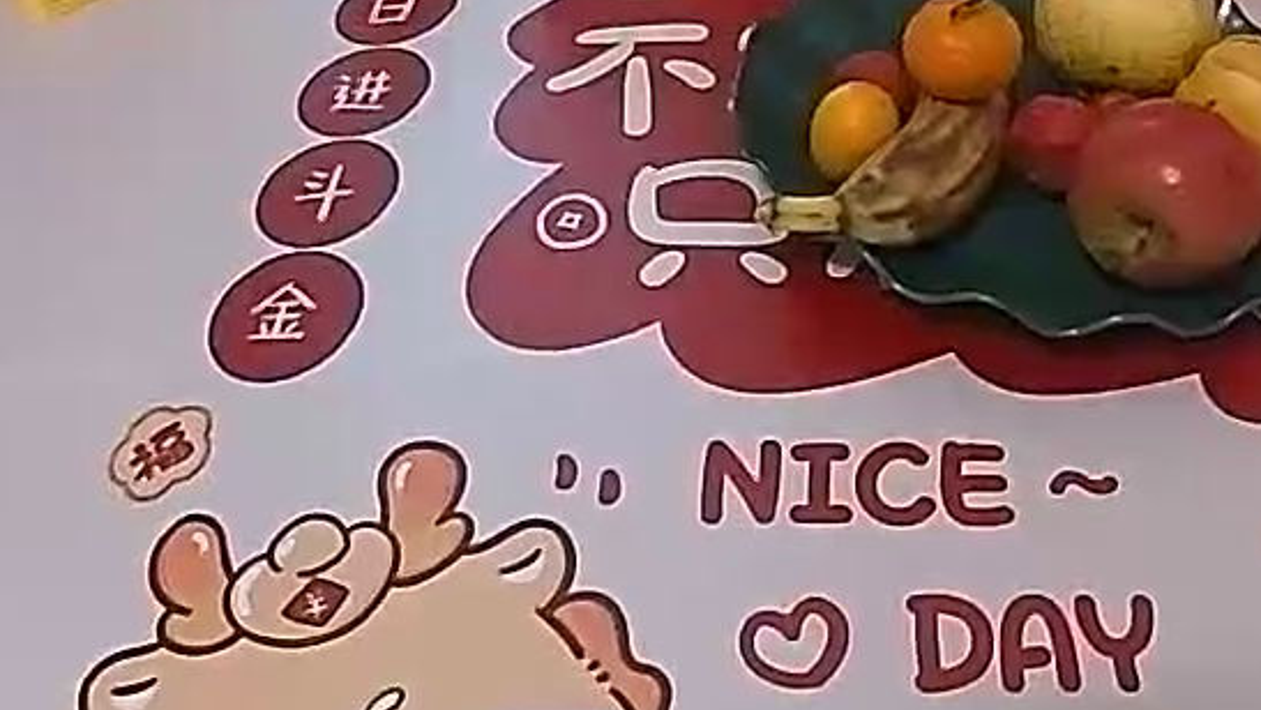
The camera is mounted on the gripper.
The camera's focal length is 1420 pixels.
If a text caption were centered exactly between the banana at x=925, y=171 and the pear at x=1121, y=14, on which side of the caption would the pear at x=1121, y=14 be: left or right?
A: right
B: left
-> A
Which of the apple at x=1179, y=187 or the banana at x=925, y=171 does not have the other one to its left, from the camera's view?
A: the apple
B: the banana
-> B
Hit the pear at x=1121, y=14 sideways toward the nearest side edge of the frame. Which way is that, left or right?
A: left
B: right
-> B
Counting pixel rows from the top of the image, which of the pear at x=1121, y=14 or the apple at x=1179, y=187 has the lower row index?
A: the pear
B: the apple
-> A
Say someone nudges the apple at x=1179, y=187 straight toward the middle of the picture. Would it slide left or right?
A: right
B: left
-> B
